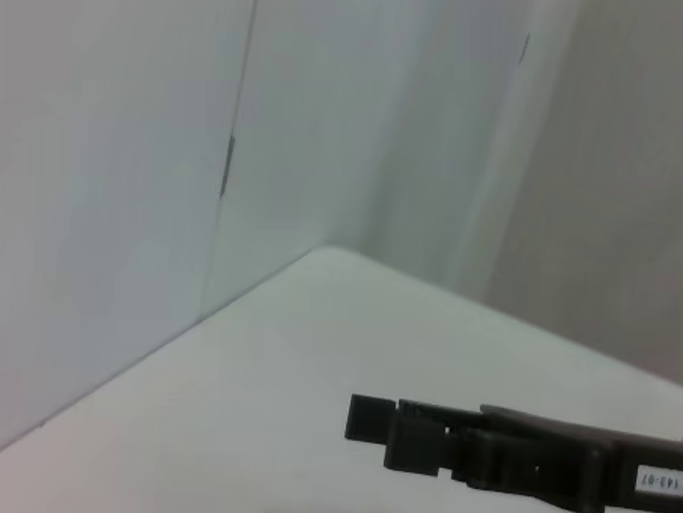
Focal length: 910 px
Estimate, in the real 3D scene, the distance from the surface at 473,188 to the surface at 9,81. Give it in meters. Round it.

0.91 metres

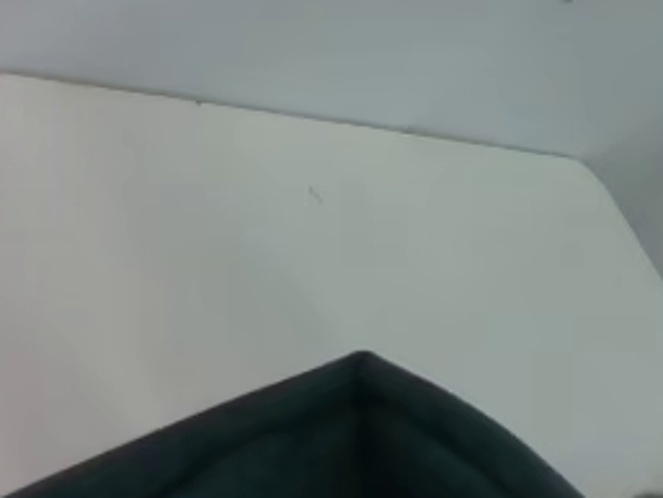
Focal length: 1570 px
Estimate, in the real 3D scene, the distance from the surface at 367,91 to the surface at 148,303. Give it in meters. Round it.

0.20 metres

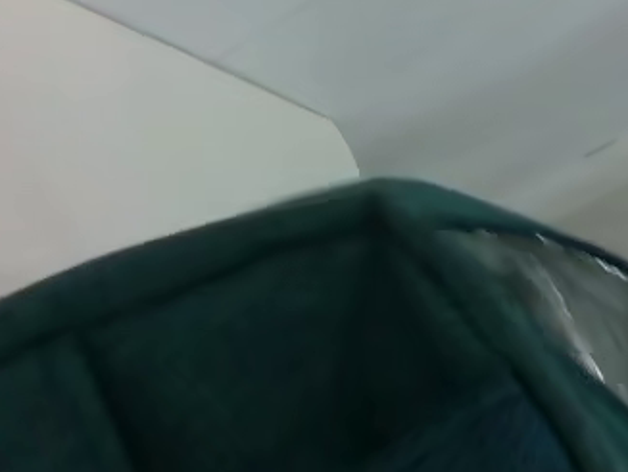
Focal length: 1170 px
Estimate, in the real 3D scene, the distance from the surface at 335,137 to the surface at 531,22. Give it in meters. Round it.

0.17 metres

